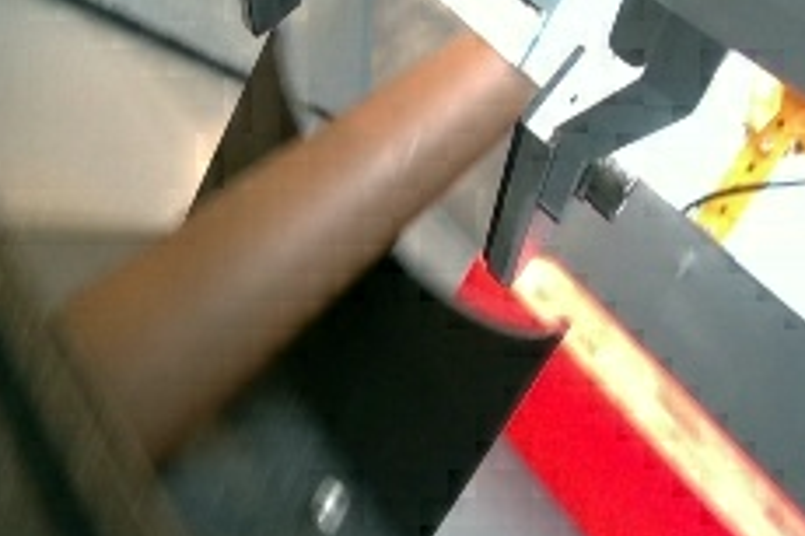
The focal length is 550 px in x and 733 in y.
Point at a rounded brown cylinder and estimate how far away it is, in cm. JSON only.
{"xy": [183, 327], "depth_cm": 11.2}
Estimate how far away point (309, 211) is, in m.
0.135
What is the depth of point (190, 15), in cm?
38.6
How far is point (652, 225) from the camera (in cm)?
52.4
